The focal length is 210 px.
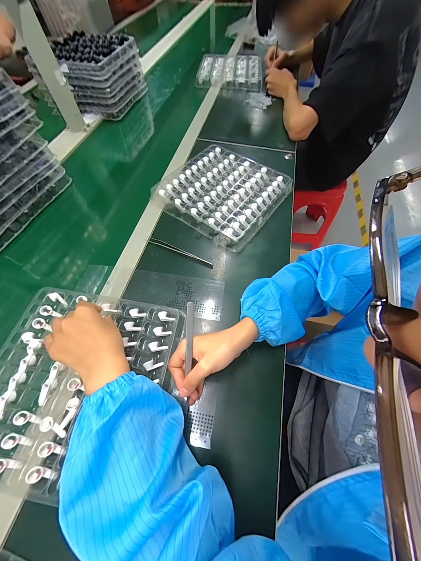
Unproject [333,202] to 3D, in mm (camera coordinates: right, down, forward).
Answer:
(629, -396, 1071)

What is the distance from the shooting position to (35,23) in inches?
19.21

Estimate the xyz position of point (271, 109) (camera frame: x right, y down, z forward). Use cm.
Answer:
(20.8, -58.1, 71.3)

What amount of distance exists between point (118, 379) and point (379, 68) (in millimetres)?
983

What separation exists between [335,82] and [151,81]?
772mm

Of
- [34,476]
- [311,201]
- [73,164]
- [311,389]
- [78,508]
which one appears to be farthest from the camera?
[311,201]

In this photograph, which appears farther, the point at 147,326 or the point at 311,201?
the point at 311,201

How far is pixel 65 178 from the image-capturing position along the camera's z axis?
1.787 ft

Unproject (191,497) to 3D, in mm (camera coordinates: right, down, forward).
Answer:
(-16, 181, 175)

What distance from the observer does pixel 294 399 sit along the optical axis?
457mm

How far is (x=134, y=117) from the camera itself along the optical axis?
2.599 feet

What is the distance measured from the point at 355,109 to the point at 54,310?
3.254 feet

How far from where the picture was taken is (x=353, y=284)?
0.289 m

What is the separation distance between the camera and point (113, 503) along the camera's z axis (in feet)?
0.560

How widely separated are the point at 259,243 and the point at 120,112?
26.99 inches

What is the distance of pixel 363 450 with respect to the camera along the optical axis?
0.245 meters

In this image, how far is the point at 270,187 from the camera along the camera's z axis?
0.491m

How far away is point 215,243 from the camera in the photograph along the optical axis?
45.5 centimetres

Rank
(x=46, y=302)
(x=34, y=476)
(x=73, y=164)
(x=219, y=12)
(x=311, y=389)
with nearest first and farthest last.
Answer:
1. (x=34, y=476)
2. (x=46, y=302)
3. (x=311, y=389)
4. (x=73, y=164)
5. (x=219, y=12)

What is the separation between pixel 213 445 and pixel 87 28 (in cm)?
184.5

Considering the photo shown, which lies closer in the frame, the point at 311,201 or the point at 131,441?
the point at 131,441

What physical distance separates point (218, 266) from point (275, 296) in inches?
6.16

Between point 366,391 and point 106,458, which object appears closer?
point 106,458
